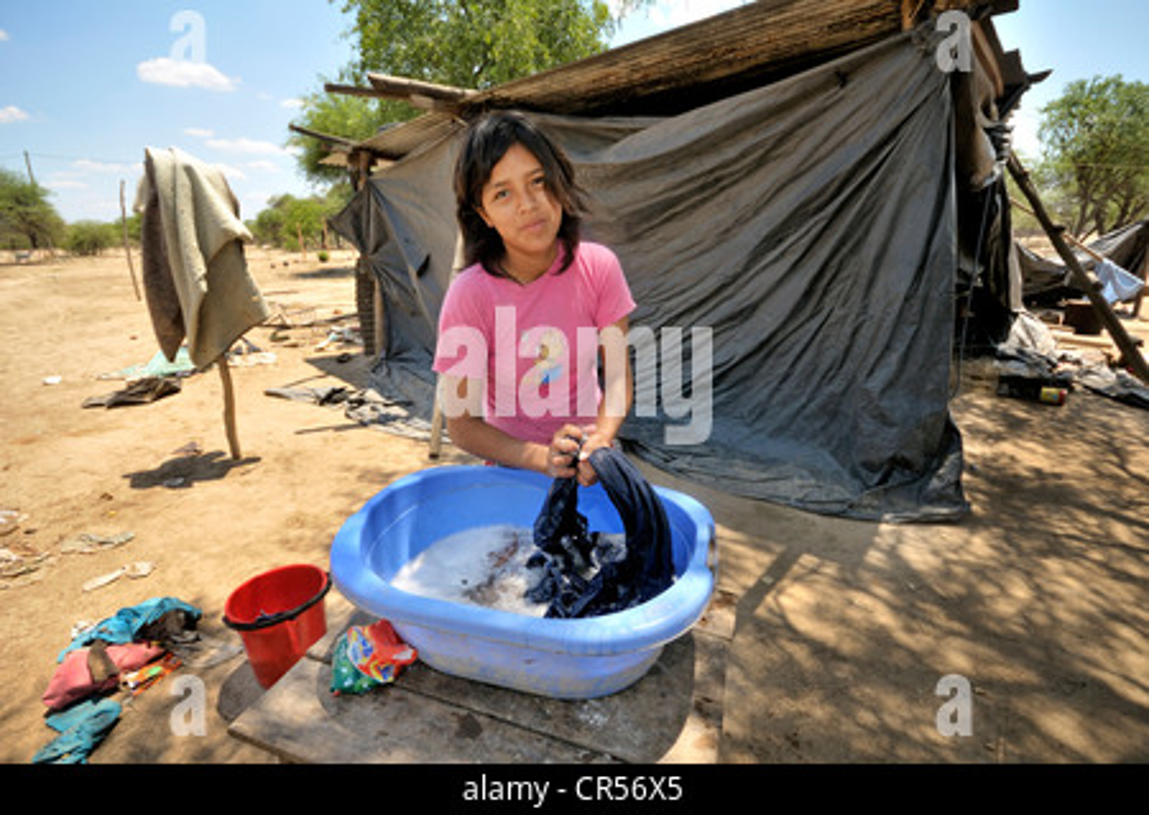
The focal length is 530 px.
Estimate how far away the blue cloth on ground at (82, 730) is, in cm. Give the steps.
Opposite edges: (32, 762), (121, 705)
Actual size: about 35.8 cm
Apparent size = sqrt((121 - 32)^2 + (762 - 705)^2) = 106 px
Depth = focal length * actual size / apparent size = 530 * 35.8 / 106 = 179.0 cm
